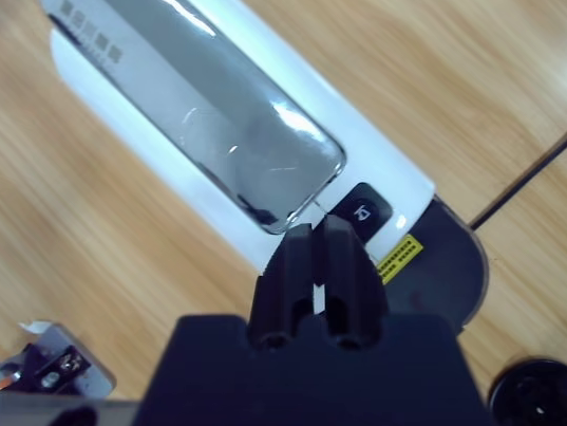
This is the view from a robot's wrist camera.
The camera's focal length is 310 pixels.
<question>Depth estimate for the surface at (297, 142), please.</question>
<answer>I'd say 0.140 metres.</answer>
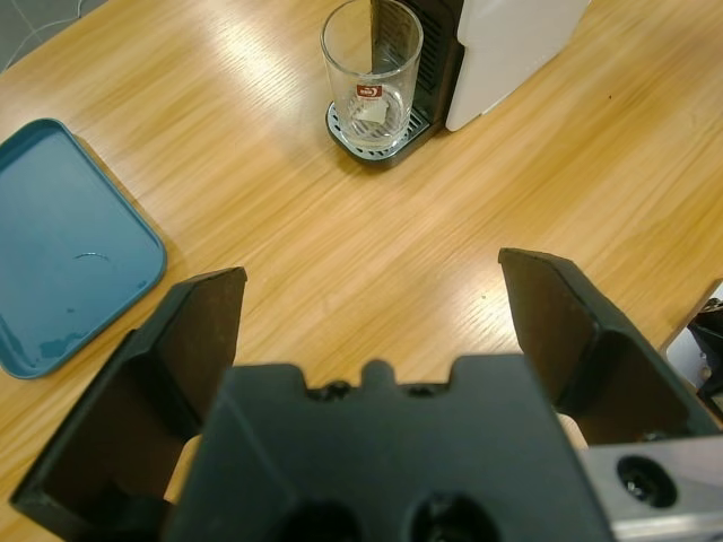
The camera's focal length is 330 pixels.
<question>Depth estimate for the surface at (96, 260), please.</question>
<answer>I'd say 0.308 metres.</answer>
